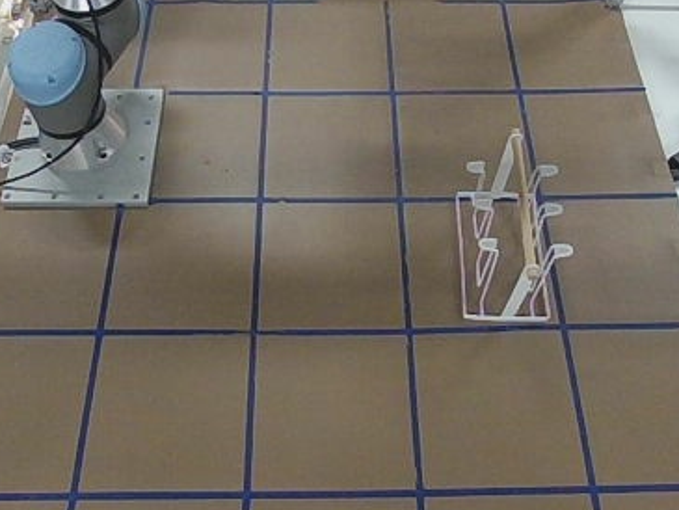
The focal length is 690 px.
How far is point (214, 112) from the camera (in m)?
1.274
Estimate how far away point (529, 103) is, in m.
1.281
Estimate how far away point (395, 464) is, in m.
0.964
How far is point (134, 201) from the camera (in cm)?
117.8
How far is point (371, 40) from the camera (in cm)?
136.7
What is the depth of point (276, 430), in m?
0.989
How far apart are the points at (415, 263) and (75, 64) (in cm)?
60.9
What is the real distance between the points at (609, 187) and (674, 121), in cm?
29.4
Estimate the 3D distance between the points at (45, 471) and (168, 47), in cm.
81.1
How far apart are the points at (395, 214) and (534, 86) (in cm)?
39.7
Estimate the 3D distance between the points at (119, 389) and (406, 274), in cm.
47.6
